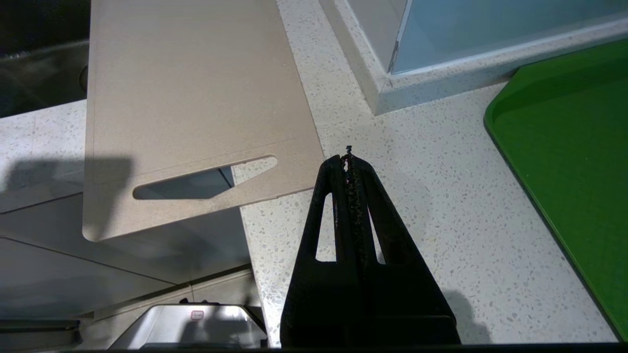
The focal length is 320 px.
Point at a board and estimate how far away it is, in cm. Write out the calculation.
Location: (196, 98)
Opposite edges: (86, 121), (313, 121)
Apparent span = 313 - 86 = 227 px
Actual span: about 25.0 cm
Distance = focal length * actual span / apparent span = 320 * 25.0 / 227 = 35.2 cm
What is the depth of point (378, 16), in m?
0.307
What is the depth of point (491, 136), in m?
0.343
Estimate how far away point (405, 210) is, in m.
0.307
